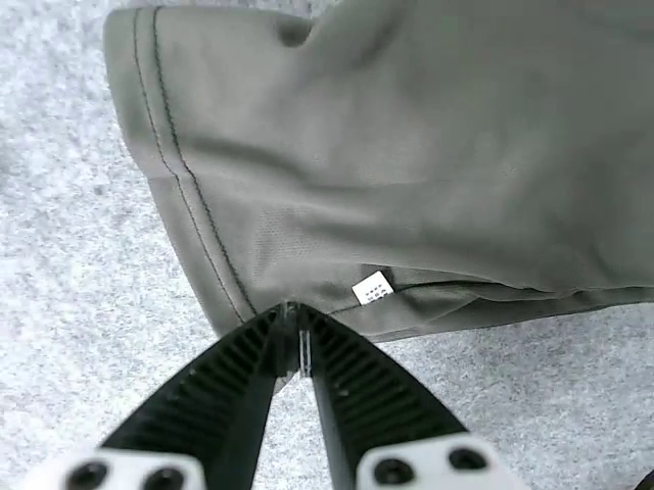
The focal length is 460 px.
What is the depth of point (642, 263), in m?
0.195
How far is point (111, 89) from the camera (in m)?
0.172
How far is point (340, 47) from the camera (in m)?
0.164
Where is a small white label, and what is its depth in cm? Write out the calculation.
Location: (372, 288)
Edges: (356, 298), (386, 281)
Size in the image = sqrt((386 - 356)**2 + (298 - 281)**2) = 34 px
Physical size ~ 1.5 cm
Depth = focal length * physical size / size in the image = 460 * 1.5 / 34 = 20.3 cm
